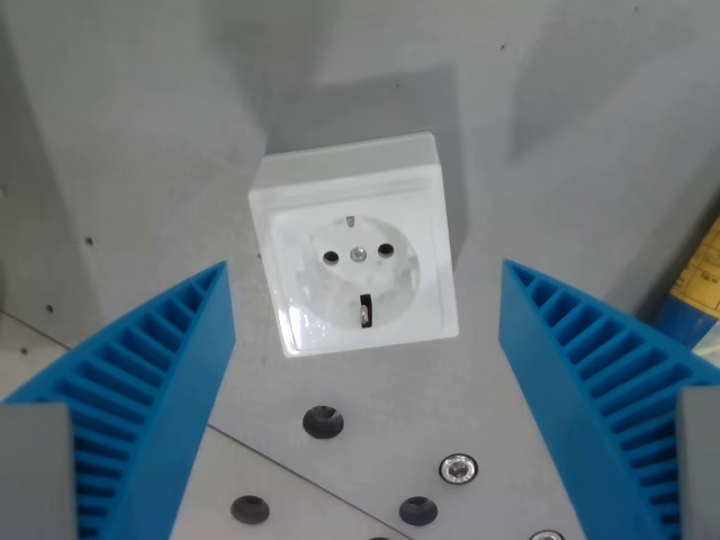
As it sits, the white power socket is 4.9 cm tall.
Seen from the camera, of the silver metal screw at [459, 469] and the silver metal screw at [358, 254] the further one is the silver metal screw at [459, 469].
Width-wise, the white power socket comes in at 6.0 cm.
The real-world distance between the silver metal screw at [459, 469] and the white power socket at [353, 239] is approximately 14.1 cm.
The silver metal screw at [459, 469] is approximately 1.7 cm in width.
